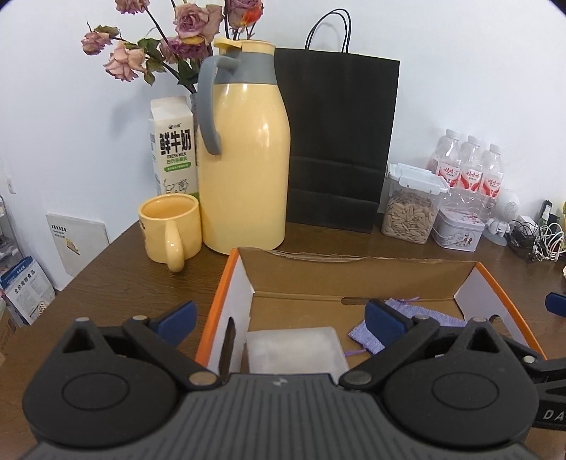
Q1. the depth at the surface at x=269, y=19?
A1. 41.7 cm

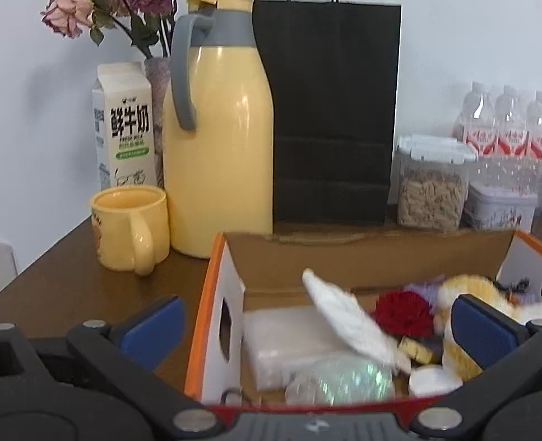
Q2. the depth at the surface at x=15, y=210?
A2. 82.6 cm

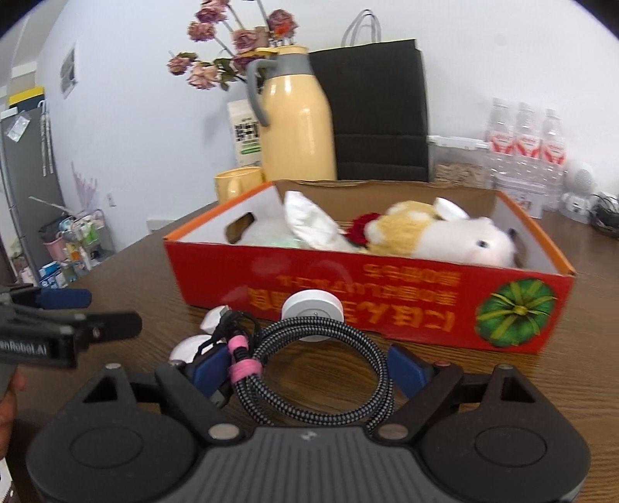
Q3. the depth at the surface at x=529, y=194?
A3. 39.8 cm

